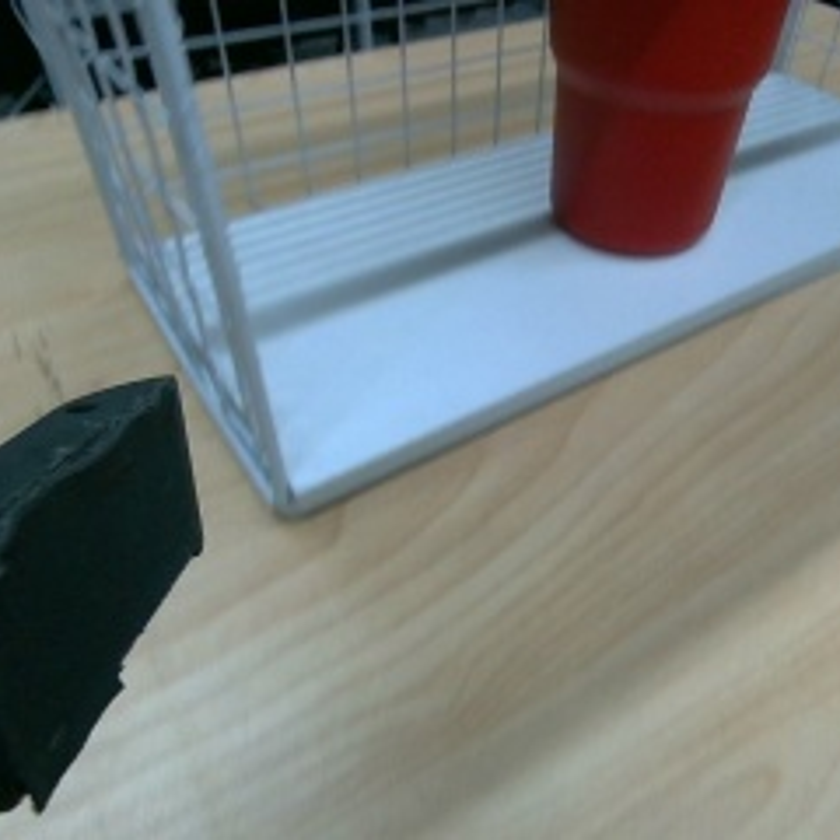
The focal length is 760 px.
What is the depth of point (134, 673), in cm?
19.6
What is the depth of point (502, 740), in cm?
18.9
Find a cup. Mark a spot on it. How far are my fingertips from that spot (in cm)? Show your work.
Where the fingertips would meet: at (582, 434), depth ≈ 11.2 cm
Cup: at (659, 61), depth ≈ 25.6 cm
Ahead = object depth - fingertip depth = 25.6 - 11.2 = 14.4 cm
Right of the fingertips ≈ 3.9 cm
Down from the fingertips ≈ -12.4 cm
Total distance = √(ahead² + right² + down²) = √(14.4² + 3.9² + (-12.4)²) = 19.4 cm
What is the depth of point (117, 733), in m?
0.18
